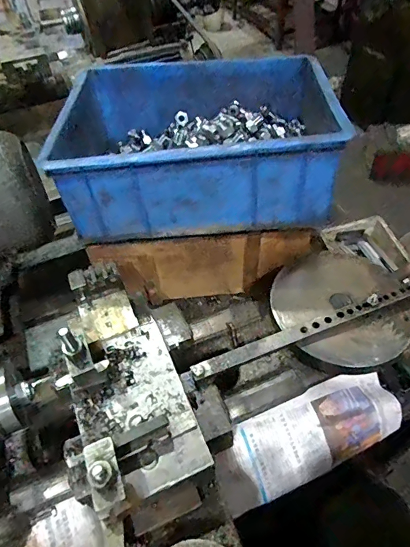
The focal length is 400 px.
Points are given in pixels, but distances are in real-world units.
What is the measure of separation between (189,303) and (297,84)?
1.415 ft

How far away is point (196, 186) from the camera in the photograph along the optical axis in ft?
1.763

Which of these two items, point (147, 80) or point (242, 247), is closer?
point (242, 247)

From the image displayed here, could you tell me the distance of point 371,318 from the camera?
52.9cm

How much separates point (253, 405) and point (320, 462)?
151 mm

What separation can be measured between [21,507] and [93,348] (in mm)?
185

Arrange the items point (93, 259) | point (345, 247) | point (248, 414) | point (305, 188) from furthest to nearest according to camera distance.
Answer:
point (345, 247)
point (93, 259)
point (305, 188)
point (248, 414)

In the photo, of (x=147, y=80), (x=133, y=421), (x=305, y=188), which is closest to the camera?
(x=133, y=421)

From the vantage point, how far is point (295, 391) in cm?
50.0

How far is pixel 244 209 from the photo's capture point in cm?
57.0

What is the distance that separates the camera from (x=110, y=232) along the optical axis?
1.975 ft

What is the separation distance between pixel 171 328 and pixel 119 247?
16.7cm

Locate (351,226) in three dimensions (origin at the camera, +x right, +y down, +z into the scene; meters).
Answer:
(0.282, -0.090, 0.775)

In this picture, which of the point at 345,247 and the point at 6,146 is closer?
the point at 6,146

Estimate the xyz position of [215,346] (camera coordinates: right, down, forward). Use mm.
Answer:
(14, 104, 570)

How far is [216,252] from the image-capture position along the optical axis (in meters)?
0.650

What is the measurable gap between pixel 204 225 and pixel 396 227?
194.5 cm

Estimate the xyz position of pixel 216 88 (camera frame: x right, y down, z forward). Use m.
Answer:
(0.020, -0.330, 0.716)

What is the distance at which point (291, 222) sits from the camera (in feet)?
1.927

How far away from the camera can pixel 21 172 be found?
0.591 m

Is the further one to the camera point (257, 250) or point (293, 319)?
point (257, 250)

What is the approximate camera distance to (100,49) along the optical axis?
1.092 m

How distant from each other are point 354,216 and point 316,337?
6.476 feet
